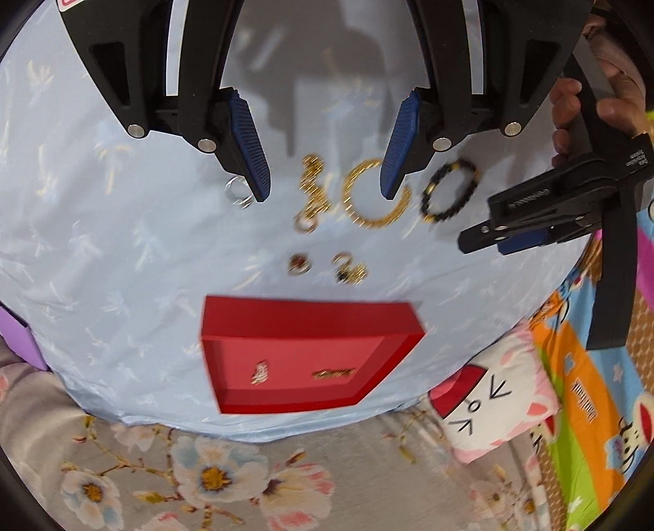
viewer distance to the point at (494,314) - 41.4 centimeters
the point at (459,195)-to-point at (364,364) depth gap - 17.7 centimeters
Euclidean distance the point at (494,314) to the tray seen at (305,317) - 39.8 centimeters
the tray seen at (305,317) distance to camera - 24.6 centimeters
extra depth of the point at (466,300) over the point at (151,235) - 16.7 centimeters
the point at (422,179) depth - 20.0 centimeters
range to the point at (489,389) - 47.8 centimeters
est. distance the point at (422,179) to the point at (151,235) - 23.6 centimeters
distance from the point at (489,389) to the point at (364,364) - 39.5 centimeters
